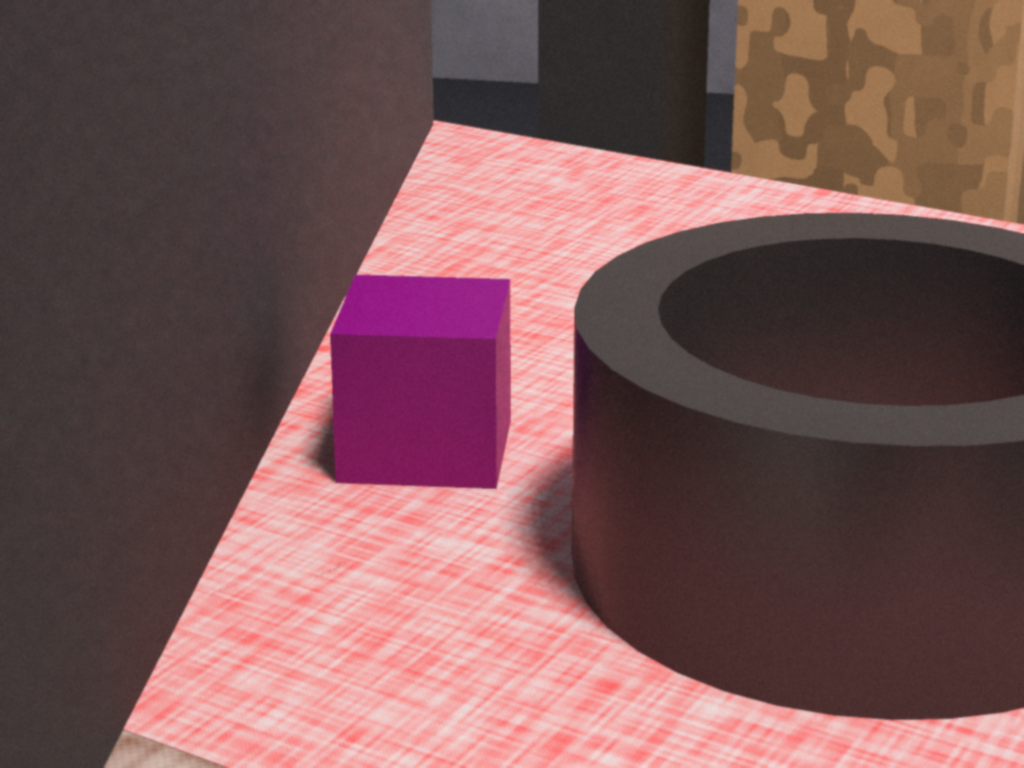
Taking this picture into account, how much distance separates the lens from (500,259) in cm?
53.4

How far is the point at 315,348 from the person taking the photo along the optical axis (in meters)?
0.479

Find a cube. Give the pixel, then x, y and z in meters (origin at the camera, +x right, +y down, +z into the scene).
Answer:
(422, 381), at (-0.017, 0.000, 0.411)

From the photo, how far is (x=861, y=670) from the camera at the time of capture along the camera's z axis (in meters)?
0.342

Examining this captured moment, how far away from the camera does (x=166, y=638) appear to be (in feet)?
1.200

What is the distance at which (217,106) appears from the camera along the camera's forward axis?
0.384m

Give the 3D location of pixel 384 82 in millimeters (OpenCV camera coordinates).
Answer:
(-32, -76, 551)

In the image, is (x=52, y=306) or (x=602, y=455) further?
(x=602, y=455)

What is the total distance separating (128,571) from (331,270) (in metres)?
0.163

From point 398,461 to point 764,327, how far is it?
7.4 centimetres

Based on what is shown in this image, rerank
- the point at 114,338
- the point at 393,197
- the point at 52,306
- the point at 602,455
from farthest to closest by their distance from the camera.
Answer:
the point at 393,197
the point at 602,455
the point at 114,338
the point at 52,306

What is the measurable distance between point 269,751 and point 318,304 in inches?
6.37

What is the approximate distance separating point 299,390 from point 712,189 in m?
0.164

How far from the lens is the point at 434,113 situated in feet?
11.279

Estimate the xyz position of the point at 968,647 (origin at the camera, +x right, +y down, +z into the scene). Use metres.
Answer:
(0.071, 0.041, 0.340)

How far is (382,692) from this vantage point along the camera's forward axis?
1.156 ft

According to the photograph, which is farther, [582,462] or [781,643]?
[582,462]

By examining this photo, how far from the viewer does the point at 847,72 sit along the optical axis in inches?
68.23
